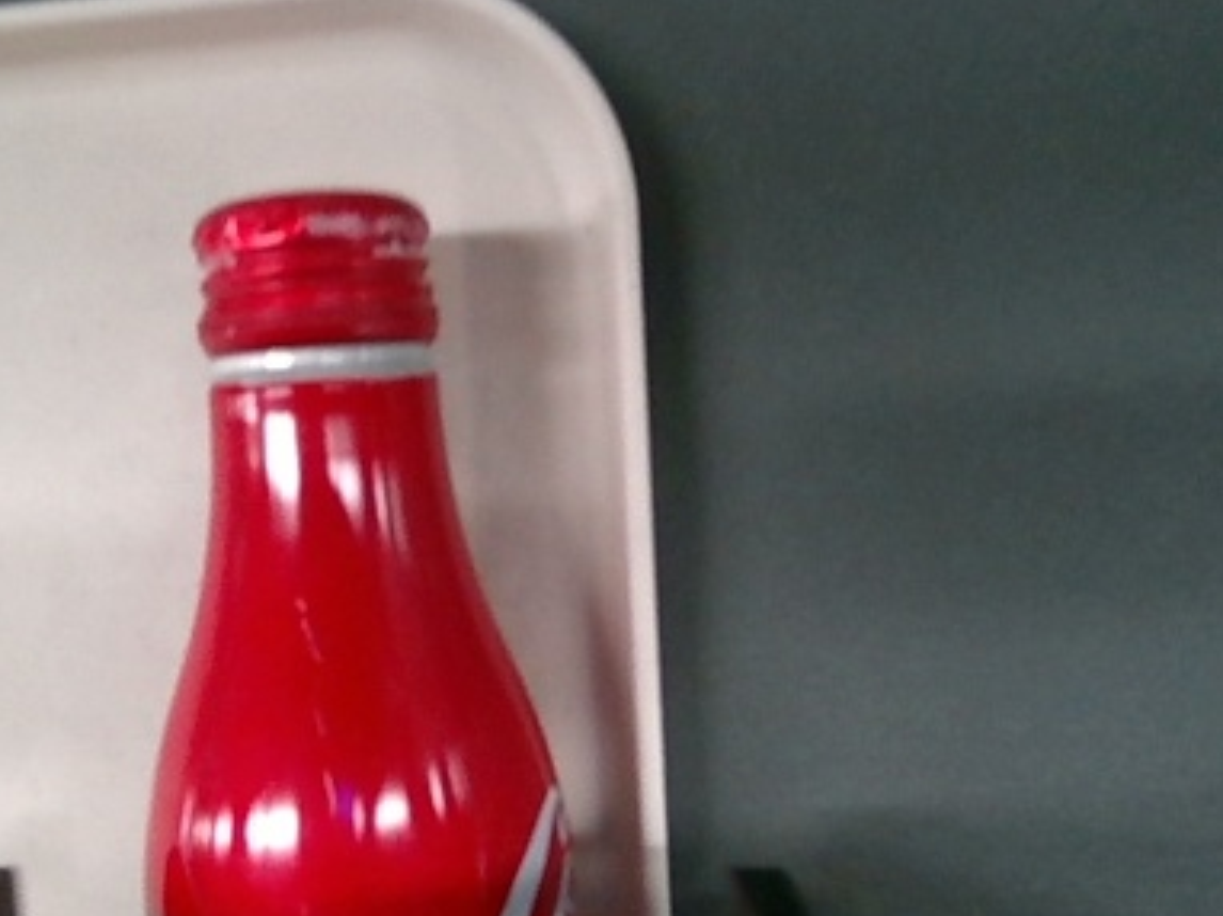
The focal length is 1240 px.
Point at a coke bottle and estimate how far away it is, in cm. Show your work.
Position in the image: (356, 795)
Edges: (165, 734), (532, 709)
Size in the image = √((532 − 165)² + (734 − 709)²) = 368 px
Physical size ≈ 4.4 cm
Distance = focal length × physical size ÷ size in the image = 1240 × 4.4 ÷ 368 = 14.8 cm
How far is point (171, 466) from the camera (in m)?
0.184
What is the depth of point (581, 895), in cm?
17.9
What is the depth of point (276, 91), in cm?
17.9
